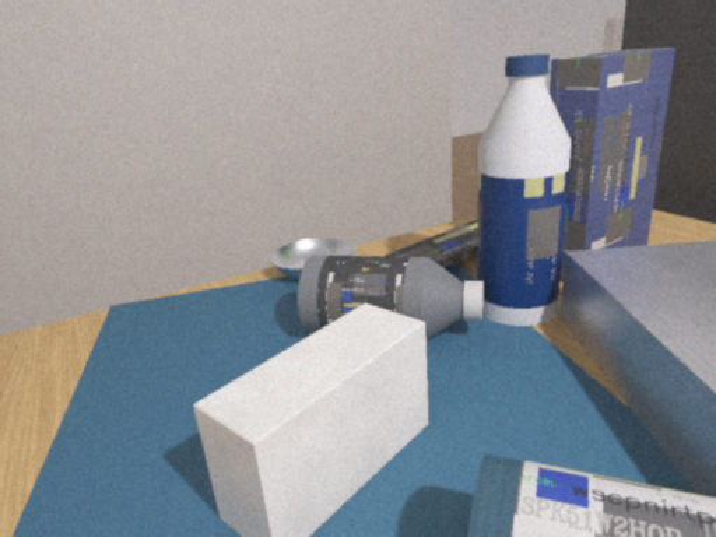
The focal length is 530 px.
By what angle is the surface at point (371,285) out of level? 49°
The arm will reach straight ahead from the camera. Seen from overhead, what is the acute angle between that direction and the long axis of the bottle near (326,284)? 73°
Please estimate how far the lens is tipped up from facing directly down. 67°
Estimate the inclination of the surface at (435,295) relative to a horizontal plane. 64°
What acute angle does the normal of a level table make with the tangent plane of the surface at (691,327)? 90°
